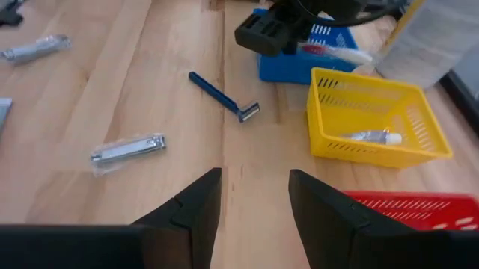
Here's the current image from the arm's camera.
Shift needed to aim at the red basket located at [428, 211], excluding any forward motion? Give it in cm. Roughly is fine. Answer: 19 centimetres to the right, 11 centimetres down
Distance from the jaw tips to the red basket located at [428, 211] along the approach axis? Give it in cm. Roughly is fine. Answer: 11 centimetres
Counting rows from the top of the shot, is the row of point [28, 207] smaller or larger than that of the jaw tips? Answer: larger
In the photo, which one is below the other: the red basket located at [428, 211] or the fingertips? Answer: the red basket located at [428, 211]
